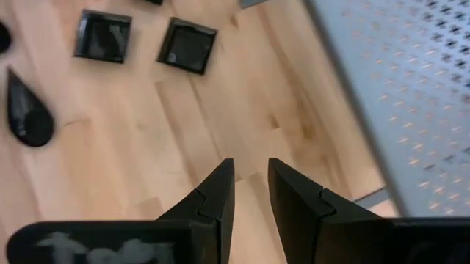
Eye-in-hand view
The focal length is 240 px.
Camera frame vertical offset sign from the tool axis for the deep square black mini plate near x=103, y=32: up
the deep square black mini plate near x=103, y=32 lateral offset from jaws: 0.172 metres to the left
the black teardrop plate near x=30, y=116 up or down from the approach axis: down
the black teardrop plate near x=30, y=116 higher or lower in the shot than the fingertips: higher
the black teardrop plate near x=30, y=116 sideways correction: 0.250 metres to the left
